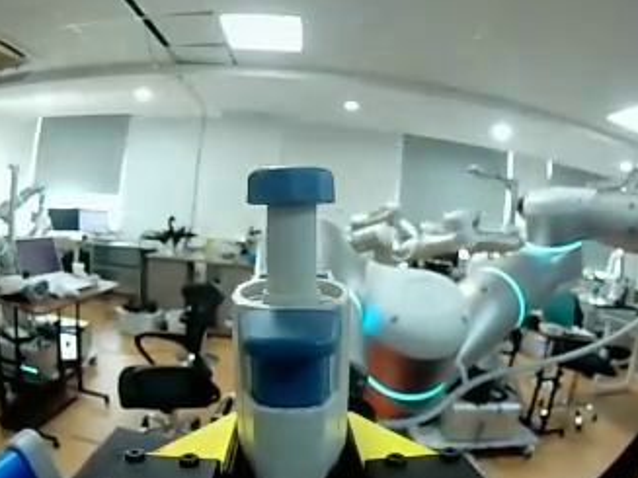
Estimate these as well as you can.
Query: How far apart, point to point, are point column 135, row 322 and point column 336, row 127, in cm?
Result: Approx. 343.1 centimetres
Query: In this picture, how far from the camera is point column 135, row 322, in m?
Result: Approx. 3.414 metres
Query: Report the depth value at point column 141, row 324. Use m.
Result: Approx. 3.404 metres
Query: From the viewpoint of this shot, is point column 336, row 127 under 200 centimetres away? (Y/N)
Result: N
